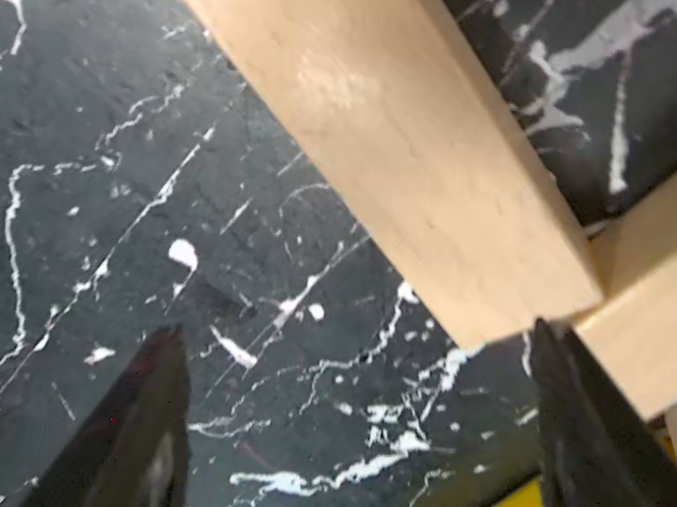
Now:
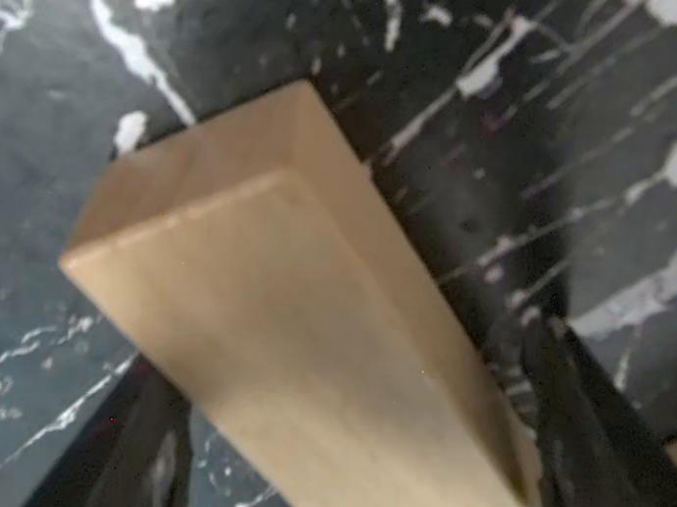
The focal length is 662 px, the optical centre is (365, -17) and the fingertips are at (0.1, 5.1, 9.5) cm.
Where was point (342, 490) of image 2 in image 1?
[392, 190]
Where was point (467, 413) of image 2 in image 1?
[489, 111]
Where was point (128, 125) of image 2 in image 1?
out of view
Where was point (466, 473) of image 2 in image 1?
[489, 160]
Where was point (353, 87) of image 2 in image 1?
out of view
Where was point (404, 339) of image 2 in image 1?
[423, 20]
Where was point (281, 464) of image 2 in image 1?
[341, 166]
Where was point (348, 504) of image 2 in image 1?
[398, 206]
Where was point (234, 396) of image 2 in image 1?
[298, 93]
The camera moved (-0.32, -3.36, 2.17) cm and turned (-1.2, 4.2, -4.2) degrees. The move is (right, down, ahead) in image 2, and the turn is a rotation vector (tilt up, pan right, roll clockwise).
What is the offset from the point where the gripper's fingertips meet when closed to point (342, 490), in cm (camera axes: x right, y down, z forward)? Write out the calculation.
Match in image 1: (392, 190)
Lens distortion: small
With the camera's turn undone = (392, 190) rotated by (1.2, -4.2, 4.2) degrees = (329, 175)
Parallax in y = 175 - 490 = -315 px
Pixels from centre = 175 - (-17) = 192 px
Depth = (focal length * move down - pixels from centre * move ahead) / parallax = (662 * (-3.36) - 192 * 2.17) / (-315) = (-2224.32 - 416.64) / (-315) = -2640.96 / (-315) = 8.4 cm
Right of the camera ≈ -0.3 cm
Down from the camera ≈ 6.0 cm
Offset = (right, down, depth) - fingertips = (-0.3, 6.0, 8.4) - (0.1, 5.1, 9.5) = (-0.4, 0.9, -1.1) cm
Between the fingers? yes
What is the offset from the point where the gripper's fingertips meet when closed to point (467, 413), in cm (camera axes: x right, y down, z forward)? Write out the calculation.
Match in image 1: (489, 111)
Lens distortion: small
With the camera's turn undone = (489, 111) rotated by (1.2, -4.2, 4.2) degrees = (430, 102)
Parallax in y = 102 - 413 = -311 px
Pixels from centre = 102 - (-17) = 119 px
Depth = (focal length * move down - pixels from centre * move ahead) / parallax = (662 * (-3.36) - 119 * 2.17) / (-311) = (-2224.32 - 258.23) / (-311) = -2482.55 / (-311) = 8.0 cm
Right of the camera ≈ 1.2 cm
Down from the camera ≈ 4.8 cm
Offset = (right, down, depth) - fingertips = (1.2, 4.8, 8.0) - (0.1, 5.1, 9.5) = (1.1, -0.3, -1.5) cm
Between the fingers? yes
